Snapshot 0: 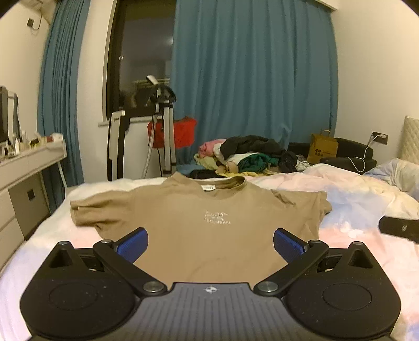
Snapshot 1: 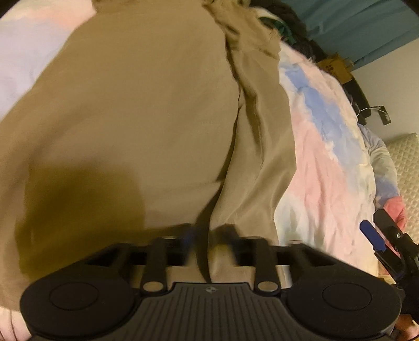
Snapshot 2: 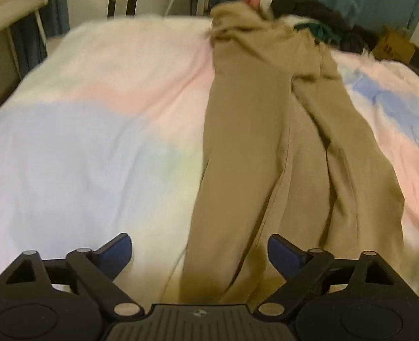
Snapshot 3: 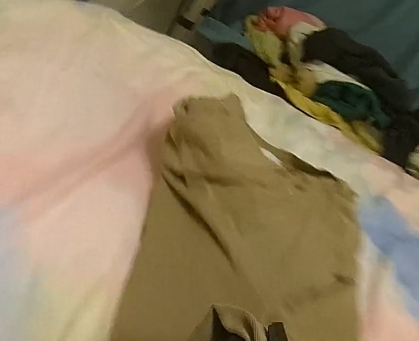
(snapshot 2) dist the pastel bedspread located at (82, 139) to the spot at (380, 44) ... 204.6 centimeters
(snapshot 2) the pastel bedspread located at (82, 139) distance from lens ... 25.2 centimeters
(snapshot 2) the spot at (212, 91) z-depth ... 32.8 centimeters
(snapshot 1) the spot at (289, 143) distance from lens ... 26.2 centimeters
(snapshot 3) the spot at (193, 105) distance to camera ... 43.1 centimeters
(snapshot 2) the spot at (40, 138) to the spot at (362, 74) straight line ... 73.9 centimeters
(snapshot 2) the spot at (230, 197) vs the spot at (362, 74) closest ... The spot at (230, 197)
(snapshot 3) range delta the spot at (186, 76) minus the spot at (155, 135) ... 12.9 centimeters
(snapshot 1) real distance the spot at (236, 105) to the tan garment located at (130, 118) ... 13.5 centimeters
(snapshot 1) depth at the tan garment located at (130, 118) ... 15.3 centimeters
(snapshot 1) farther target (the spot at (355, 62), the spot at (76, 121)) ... The spot at (355, 62)
